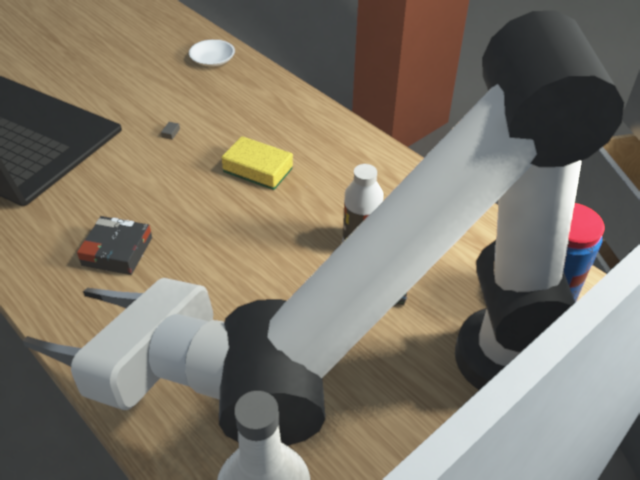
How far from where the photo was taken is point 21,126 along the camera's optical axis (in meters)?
1.19

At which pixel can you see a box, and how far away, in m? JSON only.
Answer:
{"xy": [115, 245], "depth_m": 0.984}

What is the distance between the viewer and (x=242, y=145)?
3.717 feet

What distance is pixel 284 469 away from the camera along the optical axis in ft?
1.80

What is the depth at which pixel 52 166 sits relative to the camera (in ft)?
3.68

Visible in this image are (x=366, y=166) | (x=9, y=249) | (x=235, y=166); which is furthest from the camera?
(x=235, y=166)

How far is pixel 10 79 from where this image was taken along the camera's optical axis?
50.68 inches

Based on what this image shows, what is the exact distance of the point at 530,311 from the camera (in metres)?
0.75

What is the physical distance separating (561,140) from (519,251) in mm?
155

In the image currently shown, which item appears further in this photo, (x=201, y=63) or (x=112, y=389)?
(x=201, y=63)

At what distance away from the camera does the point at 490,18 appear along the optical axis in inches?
120.04

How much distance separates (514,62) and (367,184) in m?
0.37

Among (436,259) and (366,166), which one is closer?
(436,259)

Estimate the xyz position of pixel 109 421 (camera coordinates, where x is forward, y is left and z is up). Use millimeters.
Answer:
(829, 242, -209)

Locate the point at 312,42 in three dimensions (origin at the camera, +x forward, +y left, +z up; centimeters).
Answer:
(289.6, 3.0, 79.3)

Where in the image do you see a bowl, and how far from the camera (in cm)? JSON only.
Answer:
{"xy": [212, 52], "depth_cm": 137.3}

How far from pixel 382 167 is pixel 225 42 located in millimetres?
442

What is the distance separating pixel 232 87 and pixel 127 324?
69.9 cm

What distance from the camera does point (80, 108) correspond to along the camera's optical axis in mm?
1229
